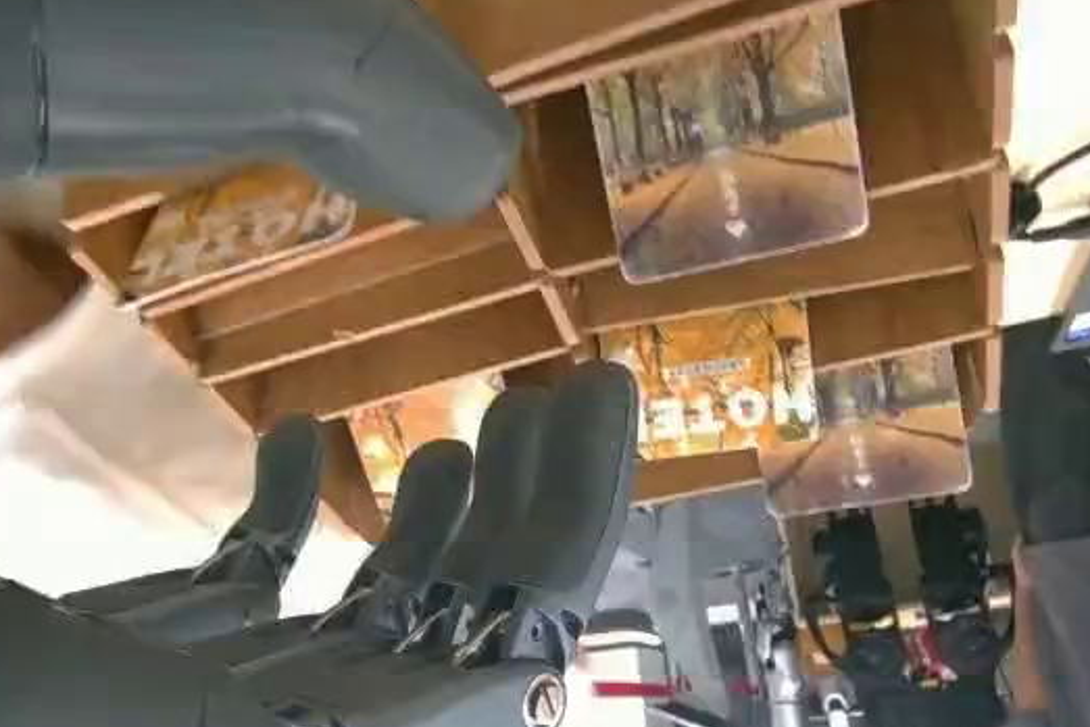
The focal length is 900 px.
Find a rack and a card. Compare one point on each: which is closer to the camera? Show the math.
Rack: pixel (415, 307), depth: about 23.1 cm
Card: pixel (728, 142), depth: about 19.7 cm
Depths: 19.7 < 23.1
Closer to the camera: card
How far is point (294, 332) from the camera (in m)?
0.243
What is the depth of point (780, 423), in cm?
24.0
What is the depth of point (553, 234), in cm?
22.0
